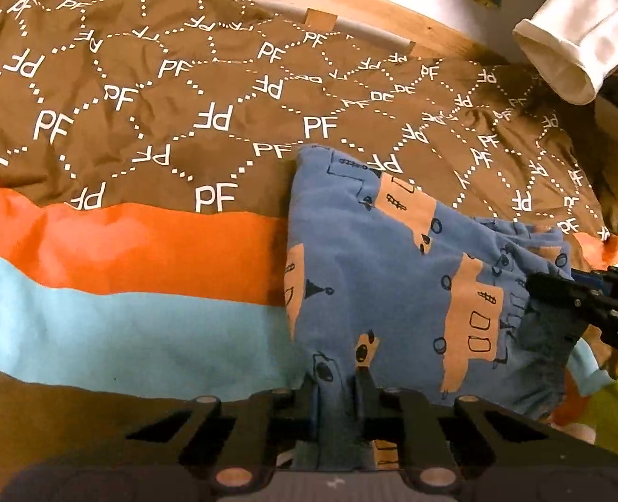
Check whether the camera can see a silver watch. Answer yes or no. no
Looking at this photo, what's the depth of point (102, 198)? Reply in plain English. Roughly 8.7 in from the viewpoint.
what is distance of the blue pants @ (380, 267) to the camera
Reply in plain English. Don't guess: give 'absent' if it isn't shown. About 7.3 in.
